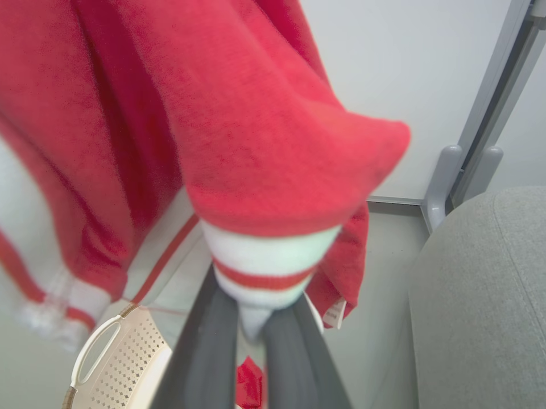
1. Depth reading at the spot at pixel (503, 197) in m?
0.363
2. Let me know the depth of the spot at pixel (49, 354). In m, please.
0.545
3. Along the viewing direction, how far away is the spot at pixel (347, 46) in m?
0.529
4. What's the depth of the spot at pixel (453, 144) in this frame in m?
0.622
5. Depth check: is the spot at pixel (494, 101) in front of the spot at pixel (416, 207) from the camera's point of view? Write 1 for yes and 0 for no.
1
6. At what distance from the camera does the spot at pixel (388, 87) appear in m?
0.565
